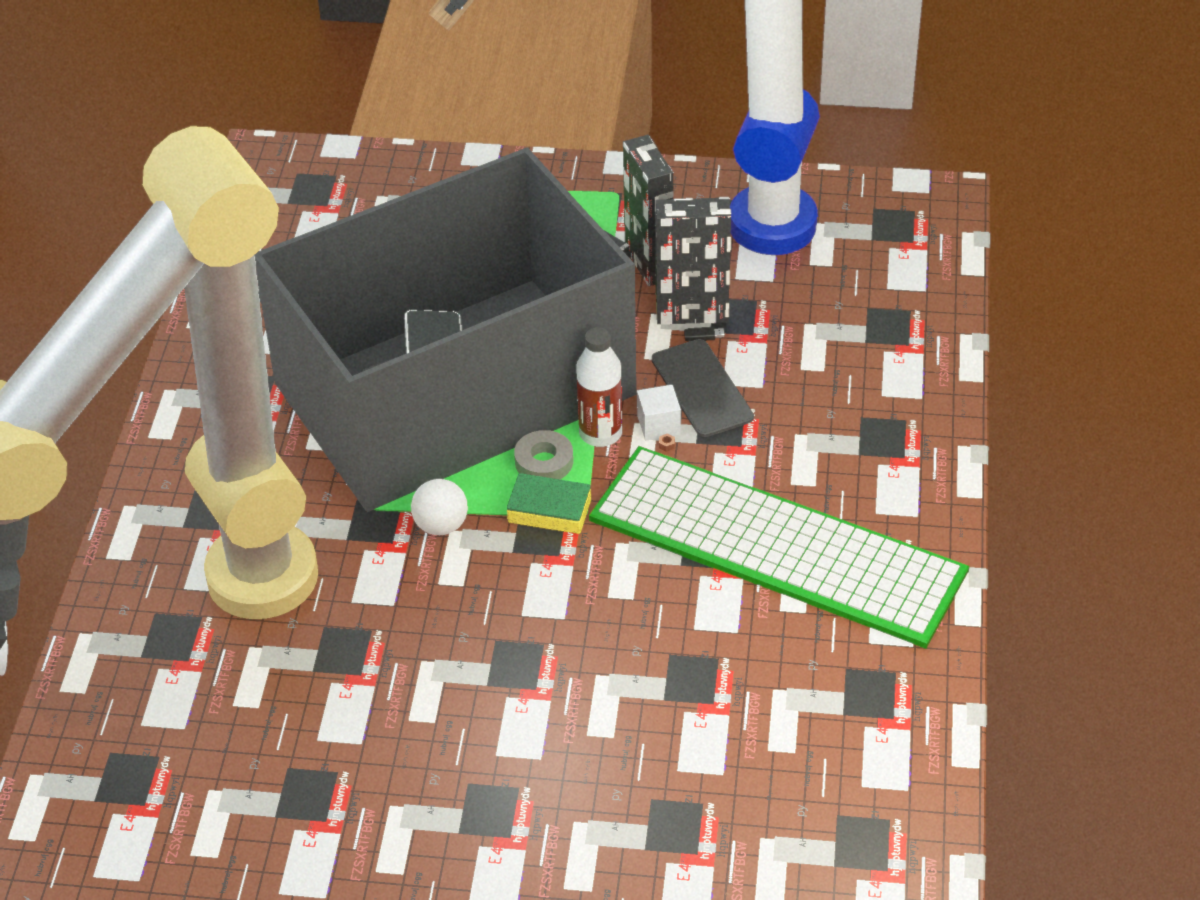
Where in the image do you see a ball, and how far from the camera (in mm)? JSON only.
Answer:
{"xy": [439, 507], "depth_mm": 2759}

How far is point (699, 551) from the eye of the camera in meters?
2.764

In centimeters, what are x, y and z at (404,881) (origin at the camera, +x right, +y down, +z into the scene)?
(-20.6, 45.4, 247.3)

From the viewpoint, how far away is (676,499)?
9.258 feet

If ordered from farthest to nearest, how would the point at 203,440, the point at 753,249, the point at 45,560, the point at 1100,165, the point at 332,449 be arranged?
1. the point at 1100,165
2. the point at 45,560
3. the point at 753,249
4. the point at 332,449
5. the point at 203,440

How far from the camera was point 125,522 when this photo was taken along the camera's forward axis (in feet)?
9.296

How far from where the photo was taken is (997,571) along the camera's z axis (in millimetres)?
3956

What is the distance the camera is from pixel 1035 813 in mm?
3617

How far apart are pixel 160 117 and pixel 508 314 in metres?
2.312

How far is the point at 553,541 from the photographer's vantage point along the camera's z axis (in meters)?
2.798

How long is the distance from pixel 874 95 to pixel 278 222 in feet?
6.306

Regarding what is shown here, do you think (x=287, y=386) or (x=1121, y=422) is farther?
(x=1121, y=422)

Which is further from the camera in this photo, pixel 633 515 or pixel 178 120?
pixel 178 120

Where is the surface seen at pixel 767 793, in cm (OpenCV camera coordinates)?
(18.1, 37.1, 254.1)

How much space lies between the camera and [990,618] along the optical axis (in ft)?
12.747

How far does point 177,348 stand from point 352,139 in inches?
18.35

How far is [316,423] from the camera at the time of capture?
9.452 ft

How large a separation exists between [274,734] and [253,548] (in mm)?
216
